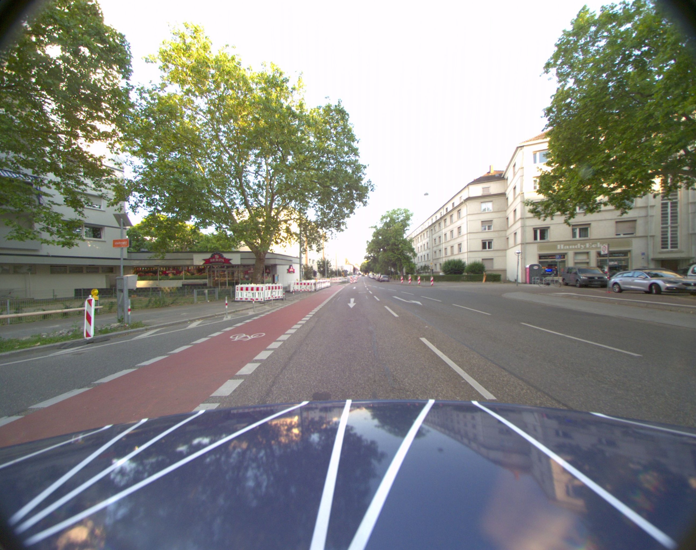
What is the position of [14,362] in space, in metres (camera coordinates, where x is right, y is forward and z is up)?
(-7.48, 5.47, -1.89)

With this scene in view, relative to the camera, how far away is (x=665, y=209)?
24.7m

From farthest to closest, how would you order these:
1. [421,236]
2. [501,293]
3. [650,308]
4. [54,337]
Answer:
1. [421,236]
2. [501,293]
3. [650,308]
4. [54,337]

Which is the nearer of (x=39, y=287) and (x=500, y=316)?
(x=500, y=316)

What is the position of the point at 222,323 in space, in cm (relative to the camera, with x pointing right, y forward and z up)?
(-495, 953, -179)

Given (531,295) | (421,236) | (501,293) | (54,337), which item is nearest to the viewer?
(54,337)

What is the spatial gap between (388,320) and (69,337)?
9.59m

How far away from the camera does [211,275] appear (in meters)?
31.0

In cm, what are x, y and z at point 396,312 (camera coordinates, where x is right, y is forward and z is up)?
(201, 1044, -148)

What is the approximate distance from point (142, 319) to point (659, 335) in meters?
17.2

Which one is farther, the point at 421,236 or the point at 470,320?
the point at 421,236

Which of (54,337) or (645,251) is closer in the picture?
(54,337)

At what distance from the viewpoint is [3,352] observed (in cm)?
592

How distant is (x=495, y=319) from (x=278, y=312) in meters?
9.38

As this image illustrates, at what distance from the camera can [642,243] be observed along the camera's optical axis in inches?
988

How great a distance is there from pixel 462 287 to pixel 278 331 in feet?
72.3

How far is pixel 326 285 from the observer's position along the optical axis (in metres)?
35.7

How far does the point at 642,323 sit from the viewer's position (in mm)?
8018

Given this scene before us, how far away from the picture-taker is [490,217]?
3834 centimetres

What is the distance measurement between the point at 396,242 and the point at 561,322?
46.7 metres

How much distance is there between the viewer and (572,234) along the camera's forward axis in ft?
89.8

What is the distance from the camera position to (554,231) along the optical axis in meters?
28.0

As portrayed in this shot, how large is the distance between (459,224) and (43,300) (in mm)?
50563
